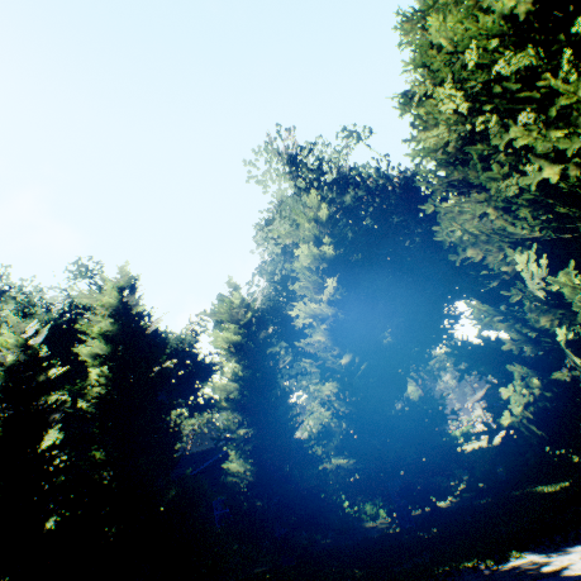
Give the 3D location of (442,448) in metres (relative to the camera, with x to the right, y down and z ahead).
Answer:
(6.69, 6.98, 17.64)

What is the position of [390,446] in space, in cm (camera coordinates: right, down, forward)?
(402, 626, 1614)

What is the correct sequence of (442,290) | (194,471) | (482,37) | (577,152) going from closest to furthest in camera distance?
(577,152) < (482,37) < (194,471) < (442,290)

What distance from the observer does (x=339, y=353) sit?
1955 centimetres

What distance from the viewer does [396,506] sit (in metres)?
17.3

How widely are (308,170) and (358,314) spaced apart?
14.8 m

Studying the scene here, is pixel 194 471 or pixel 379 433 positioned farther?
pixel 194 471

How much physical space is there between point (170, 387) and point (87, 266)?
47.3 ft

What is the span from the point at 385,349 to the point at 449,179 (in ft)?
26.9

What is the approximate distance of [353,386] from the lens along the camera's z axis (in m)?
17.1

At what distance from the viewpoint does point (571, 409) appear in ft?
43.8

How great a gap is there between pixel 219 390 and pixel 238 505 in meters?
4.70

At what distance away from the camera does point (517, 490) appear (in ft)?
59.5

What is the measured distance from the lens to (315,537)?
19.0m

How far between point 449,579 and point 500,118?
1441cm

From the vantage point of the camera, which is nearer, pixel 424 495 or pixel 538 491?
pixel 424 495

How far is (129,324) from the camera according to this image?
58.7ft

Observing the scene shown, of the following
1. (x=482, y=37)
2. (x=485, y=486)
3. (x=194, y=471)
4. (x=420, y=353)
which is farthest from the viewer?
(x=420, y=353)

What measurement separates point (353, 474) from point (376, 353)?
5843 mm

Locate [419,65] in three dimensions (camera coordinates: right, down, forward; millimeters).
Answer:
(6103, -10619, 18944)

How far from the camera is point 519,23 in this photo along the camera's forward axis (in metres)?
14.3

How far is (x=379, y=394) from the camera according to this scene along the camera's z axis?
58.6 ft

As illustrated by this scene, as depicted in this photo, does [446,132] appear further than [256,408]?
No
